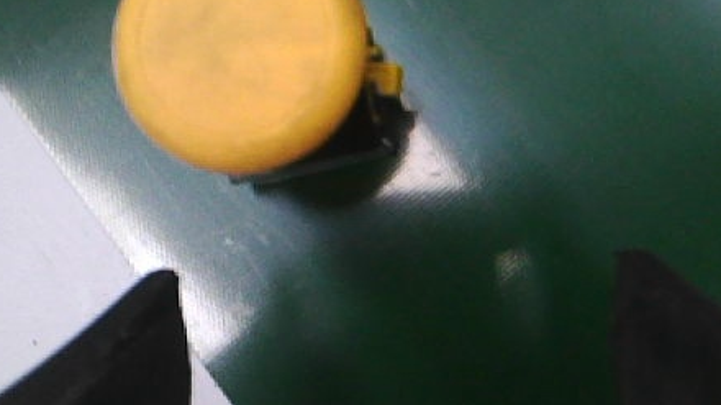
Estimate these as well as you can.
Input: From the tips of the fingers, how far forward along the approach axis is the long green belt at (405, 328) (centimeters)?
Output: 5.5 centimeters
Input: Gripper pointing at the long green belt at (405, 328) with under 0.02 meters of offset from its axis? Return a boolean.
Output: False
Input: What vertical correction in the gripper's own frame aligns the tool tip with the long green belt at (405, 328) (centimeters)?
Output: Down 4.1 centimeters
